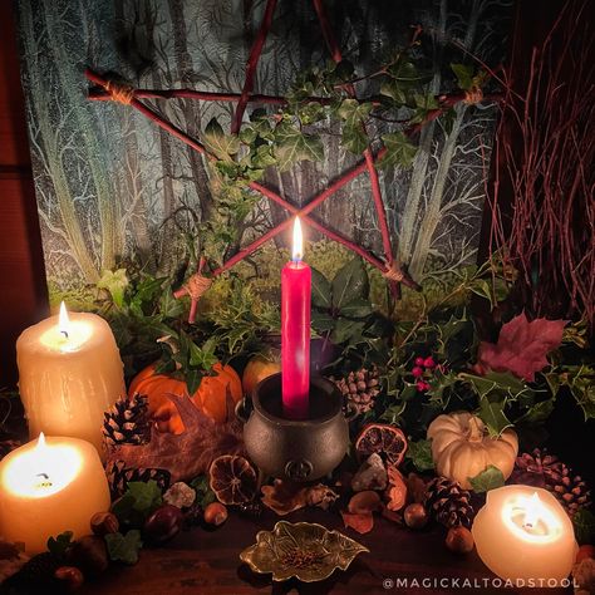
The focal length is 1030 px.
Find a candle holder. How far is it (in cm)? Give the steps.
Position in the image: (295, 434)
Opposite edges: (237, 417), (348, 442)
Size in pixels = sqrt((348 - 237)^2 + (442 - 417)^2) = 114 px
Real size: about 7.9 cm
Distance = focal length * real size / size in pixels = 1030 * 7.9 / 114 = 71.4 cm
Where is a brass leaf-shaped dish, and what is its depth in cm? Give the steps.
Position in the image: (300, 551)
Opposite edges: (240, 554), (368, 550)
Size in pixels = sqrt((368 - 240)^2 + (554 - 550)^2) = 128 px
Real size: about 9.0 cm
Distance = focal length * real size / size in pixels = 1030 * 9.0 / 128 = 72.4 cm
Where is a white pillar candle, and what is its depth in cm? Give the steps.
Position in the image: (69, 375)
Opposite edges: (63, 304), (68, 434)
Size in pixels = sqrt((68 - 63)^2 + (434 - 304)^2) = 130 px
Real size: about 10.2 cm
Distance = focal length * real size / size in pixels = 1030 * 10.2 / 130 = 80.8 cm
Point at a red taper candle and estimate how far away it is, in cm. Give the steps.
Position in the image: (296, 330)
Opposite edges: (294, 418), (296, 217)
Size in pixels = sqrt((296 - 294)^2 + (418 - 217)^2) = 201 px
Real size: about 14.1 cm
Distance = focal length * real size / size in pixels = 1030 * 14.1 / 201 = 72.3 cm
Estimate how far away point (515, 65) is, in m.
0.811
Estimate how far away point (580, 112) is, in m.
0.796
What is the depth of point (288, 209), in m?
0.855
